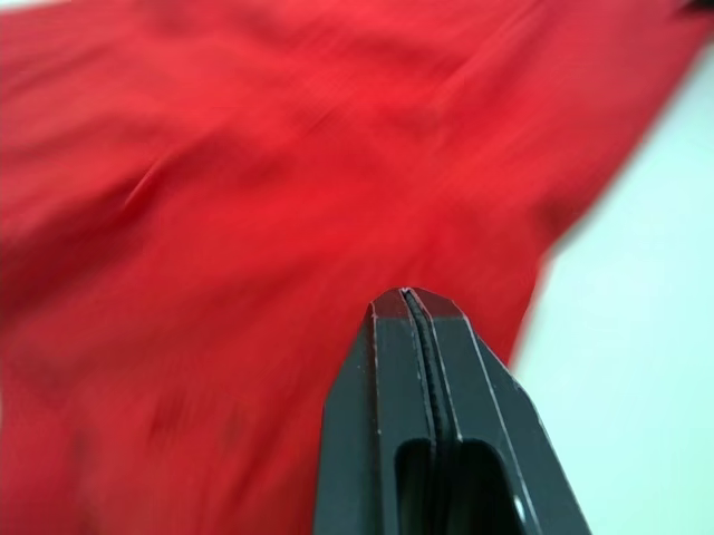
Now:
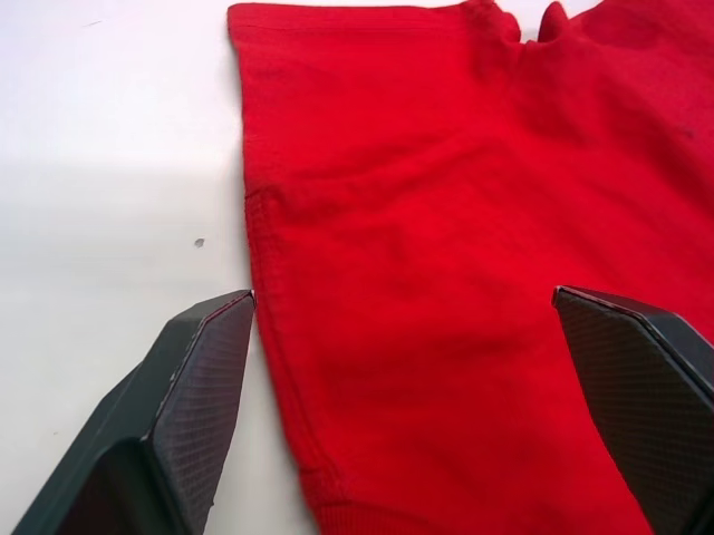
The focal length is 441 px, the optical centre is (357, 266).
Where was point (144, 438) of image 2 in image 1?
on the gripper
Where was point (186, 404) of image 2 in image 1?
on the gripper
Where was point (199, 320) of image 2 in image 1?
on the gripper
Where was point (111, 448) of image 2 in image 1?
on the gripper
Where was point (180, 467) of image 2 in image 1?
on the gripper
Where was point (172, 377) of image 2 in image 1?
on the gripper
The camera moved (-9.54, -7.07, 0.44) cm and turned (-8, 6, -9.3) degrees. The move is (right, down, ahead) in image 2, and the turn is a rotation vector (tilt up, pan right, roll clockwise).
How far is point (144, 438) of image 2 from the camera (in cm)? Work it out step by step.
In image 1: it moves with the camera, so can't triangulate
Estimated depth ≈ 5.4 cm
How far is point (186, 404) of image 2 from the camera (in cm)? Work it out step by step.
In image 1: it moves with the camera, so can't triangulate
Estimated depth ≈ 6.3 cm
